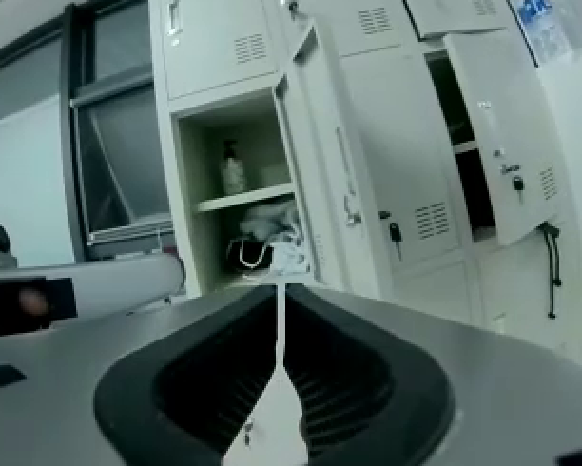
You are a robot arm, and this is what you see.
What distance is the spot at (463, 212) from the camera at? Reply in plain English.
About 55.1 centimeters from the camera.
What distance is the spot at (96, 217) from the camera at? Reply in plain English.
About 139.9 centimeters from the camera.
What distance is the spot at (476, 290) from the camera at? Reply in plain English.
About 57.2 centimeters from the camera.
What distance is the spot at (168, 335) from the camera at? Reply in plain English.
About 7.4 centimeters from the camera.
What distance is the spot at (27, 206) from the camera at? Reply in plain English.
About 144.1 centimeters from the camera.
